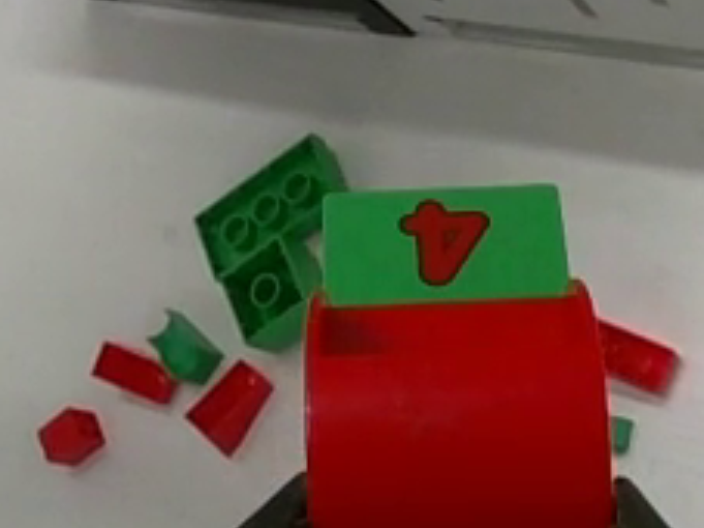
> Which direction, right or left, would a robot push the green brick at 488,240 to get it to the red lego at 224,411?
A) left B) right
A
> Starting at the red lego at 224,411 in the picture, would you move down or up to reach the green brick at 488,240?
A) down B) up
B
> Tell me whether the red lego at 224,411 has to head closer to the camera or farther from the camera to reach the green brick at 488,240.
A) closer B) farther
A
